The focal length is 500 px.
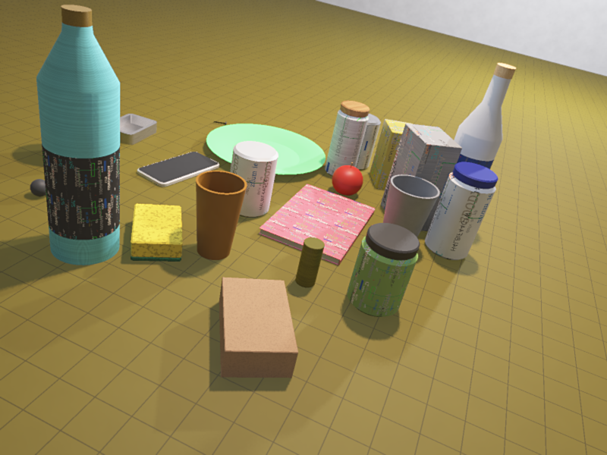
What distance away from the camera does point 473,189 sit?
78.2cm

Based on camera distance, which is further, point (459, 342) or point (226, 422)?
point (459, 342)

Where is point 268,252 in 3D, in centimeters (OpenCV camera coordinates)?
(-5.3, 3.8, 77.1)

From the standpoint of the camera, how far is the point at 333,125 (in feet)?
4.356

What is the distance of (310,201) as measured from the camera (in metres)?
0.914

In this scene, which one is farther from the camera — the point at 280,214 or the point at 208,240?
the point at 280,214

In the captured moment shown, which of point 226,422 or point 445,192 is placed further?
point 445,192

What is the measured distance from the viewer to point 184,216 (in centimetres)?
81.2

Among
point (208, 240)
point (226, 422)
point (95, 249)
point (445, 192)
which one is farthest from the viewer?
point (445, 192)

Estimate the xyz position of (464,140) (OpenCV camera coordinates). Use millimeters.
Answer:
(274, -148, 857)

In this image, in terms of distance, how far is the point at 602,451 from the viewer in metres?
0.562

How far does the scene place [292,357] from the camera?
54.9 centimetres

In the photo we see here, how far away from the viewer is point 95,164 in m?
0.598

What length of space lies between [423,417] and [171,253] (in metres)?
0.387

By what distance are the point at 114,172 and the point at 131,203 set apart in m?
0.193

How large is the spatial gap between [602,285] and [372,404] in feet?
1.830

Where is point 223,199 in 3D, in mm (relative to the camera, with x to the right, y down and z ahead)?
(-106, -38, 665)

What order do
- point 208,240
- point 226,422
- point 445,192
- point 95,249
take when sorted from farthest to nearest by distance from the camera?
1. point 445,192
2. point 208,240
3. point 95,249
4. point 226,422

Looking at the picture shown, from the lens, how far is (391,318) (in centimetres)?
69.2

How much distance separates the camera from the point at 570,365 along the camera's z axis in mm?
678

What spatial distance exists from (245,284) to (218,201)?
12.0 cm

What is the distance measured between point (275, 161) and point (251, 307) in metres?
0.299

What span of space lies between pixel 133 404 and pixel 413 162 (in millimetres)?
582
